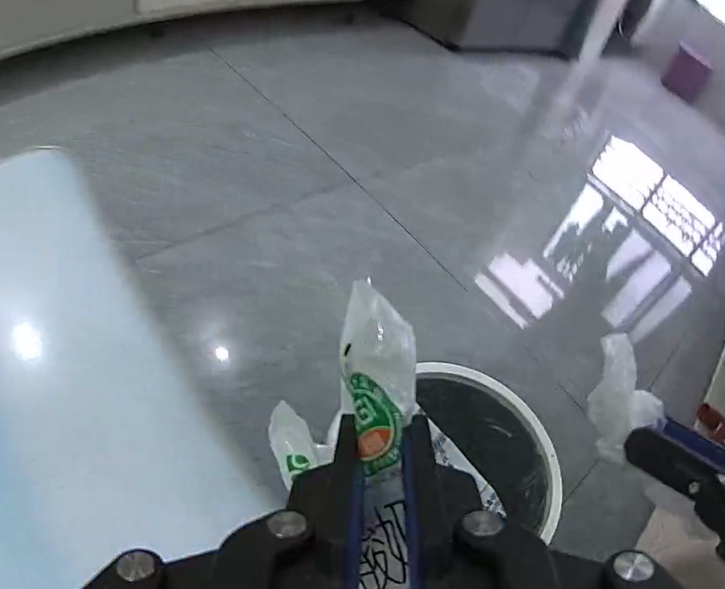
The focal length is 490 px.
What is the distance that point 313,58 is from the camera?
5.007 feet

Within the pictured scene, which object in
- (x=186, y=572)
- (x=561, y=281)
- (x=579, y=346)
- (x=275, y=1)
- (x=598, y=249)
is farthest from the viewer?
(x=275, y=1)

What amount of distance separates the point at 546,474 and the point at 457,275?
594mm

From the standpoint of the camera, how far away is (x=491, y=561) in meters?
0.071

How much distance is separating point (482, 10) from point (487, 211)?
1.122 meters

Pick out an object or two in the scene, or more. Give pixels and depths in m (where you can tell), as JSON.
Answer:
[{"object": "grey tiled floor", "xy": [312, 122], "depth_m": 1.260}, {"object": "bag", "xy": [620, 394]}, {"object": "white round trash bin", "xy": [540, 442], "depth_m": 0.476}]

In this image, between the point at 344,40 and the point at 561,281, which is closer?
the point at 561,281

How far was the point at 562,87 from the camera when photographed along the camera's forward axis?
1975 mm

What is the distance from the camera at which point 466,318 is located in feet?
3.076

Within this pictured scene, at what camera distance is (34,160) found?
0.308 meters

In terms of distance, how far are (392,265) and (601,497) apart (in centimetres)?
60.0

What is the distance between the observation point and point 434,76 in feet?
5.431

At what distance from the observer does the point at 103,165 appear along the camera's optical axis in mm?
983

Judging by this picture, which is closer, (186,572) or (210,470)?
(186,572)

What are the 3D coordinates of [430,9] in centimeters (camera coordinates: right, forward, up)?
(27.8, 182.5, 121.4)

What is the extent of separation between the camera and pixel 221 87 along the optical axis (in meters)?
1.283

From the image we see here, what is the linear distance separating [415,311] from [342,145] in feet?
1.746

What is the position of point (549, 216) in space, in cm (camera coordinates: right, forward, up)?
(49.8, 123.9, 21.0)
